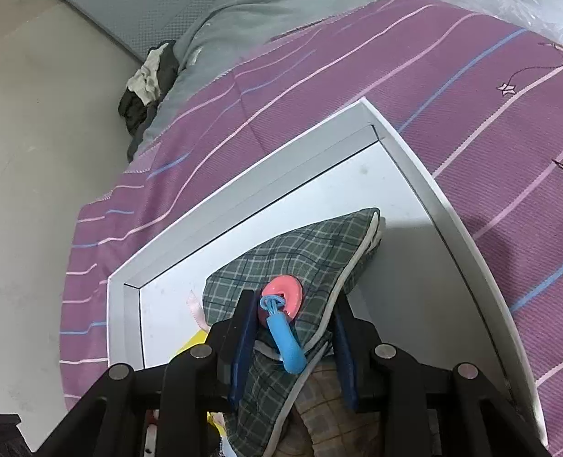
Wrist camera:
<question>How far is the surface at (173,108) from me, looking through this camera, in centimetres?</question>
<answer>42 cm</answer>
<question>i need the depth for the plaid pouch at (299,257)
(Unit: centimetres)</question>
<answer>12 cm</answer>
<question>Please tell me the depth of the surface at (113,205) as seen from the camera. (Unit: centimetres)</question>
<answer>29 cm</answer>
